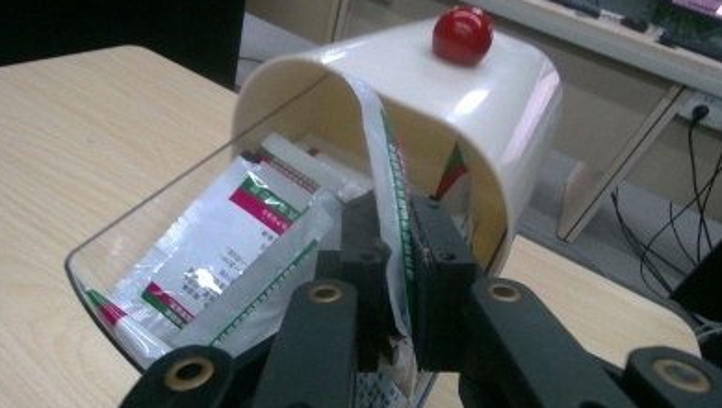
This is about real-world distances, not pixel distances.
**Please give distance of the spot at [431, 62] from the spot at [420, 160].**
59 millimetres

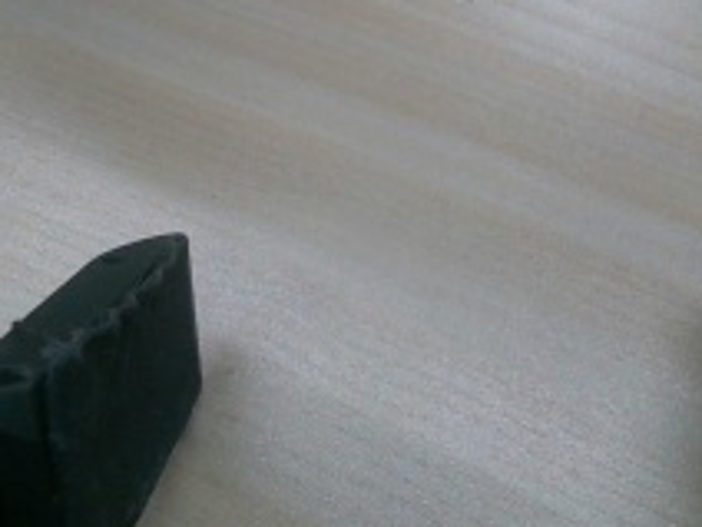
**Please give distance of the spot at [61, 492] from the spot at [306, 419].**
42 millimetres

